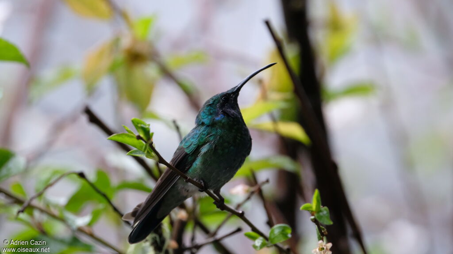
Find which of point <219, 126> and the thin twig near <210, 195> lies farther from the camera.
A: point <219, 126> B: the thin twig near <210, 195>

A

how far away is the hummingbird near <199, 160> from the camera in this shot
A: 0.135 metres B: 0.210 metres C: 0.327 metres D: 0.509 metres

C

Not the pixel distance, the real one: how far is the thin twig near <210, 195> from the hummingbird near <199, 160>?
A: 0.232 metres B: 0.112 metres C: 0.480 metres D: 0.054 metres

D

